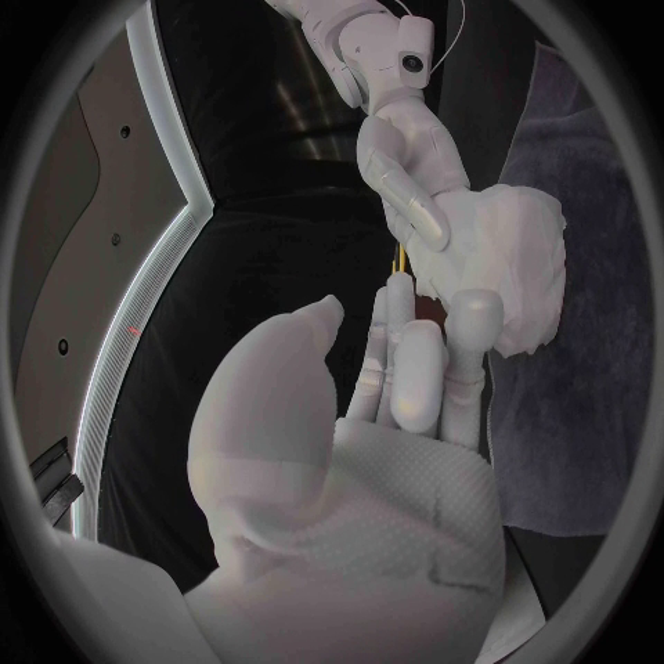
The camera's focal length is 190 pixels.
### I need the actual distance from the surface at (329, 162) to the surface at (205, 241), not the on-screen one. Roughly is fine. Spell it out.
Nine hundred twenty-eight millimetres

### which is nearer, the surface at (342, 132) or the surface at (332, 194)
The surface at (342, 132)

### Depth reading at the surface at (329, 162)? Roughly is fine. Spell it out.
Nine hundred twelve millimetres

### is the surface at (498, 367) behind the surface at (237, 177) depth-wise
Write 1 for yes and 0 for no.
0

